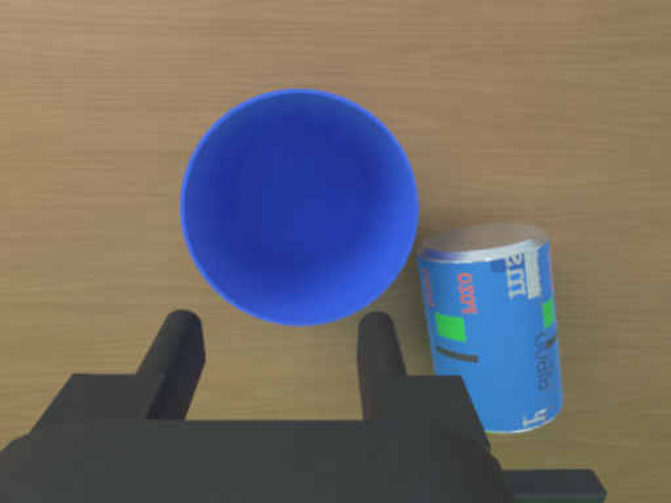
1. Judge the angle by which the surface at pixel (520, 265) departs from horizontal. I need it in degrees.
11°.
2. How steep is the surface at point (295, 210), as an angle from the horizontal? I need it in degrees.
0°.
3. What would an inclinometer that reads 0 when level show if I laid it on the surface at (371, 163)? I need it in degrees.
77°.
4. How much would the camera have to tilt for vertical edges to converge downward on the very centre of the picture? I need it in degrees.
12°.
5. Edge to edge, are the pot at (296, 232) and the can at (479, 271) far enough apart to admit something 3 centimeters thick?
No.
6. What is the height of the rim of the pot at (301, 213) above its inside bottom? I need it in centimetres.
8 centimeters.
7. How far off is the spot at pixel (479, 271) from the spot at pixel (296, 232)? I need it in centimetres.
12 centimeters.
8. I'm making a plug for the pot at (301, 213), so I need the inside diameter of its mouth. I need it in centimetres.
11 centimeters.
